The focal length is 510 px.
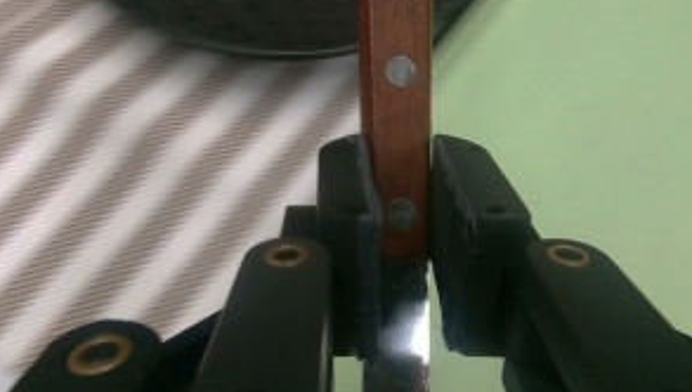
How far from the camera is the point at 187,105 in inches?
8.14

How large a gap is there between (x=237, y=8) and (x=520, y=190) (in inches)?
5.16

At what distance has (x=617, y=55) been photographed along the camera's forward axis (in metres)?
0.220

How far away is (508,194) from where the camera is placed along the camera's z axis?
0.087 m

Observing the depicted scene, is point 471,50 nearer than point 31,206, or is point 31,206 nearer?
point 31,206

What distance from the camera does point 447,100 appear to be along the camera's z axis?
20.9 cm

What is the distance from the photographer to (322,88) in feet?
0.696

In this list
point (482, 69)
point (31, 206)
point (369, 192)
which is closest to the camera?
point (369, 192)

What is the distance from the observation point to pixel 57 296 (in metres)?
0.185

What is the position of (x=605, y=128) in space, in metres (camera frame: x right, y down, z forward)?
(0.108, -0.028, 0.210)

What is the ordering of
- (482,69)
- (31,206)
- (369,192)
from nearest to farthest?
(369,192) < (31,206) < (482,69)

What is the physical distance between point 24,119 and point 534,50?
20.6 centimetres

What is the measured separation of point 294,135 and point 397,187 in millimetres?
112

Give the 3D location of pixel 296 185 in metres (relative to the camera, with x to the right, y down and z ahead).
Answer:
(-0.019, -0.004, 0.200)

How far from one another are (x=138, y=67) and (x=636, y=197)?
0.207 m

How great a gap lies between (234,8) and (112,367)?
0.171m

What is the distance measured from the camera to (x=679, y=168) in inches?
8.17

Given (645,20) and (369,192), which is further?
(645,20)

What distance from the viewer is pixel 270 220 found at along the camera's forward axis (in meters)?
0.195

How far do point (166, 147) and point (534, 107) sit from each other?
0.486 feet

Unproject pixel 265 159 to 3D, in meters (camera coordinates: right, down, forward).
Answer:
(-0.031, -0.014, 0.202)

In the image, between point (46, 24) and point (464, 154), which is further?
point (46, 24)

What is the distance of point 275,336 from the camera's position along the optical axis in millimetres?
63
